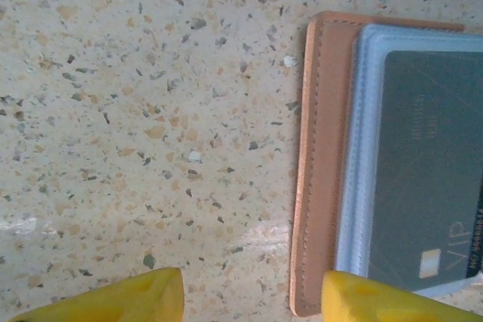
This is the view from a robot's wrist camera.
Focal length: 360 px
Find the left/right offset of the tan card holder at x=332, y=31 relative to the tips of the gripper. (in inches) Maybe 1.0in right.
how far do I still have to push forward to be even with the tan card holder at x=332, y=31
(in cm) 5.1cm along the approach axis.
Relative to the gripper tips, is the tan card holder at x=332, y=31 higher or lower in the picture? In the picture, the tan card holder at x=332, y=31 appears higher than the gripper tips.
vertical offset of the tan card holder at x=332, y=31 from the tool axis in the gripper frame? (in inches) Move 2.3in up.
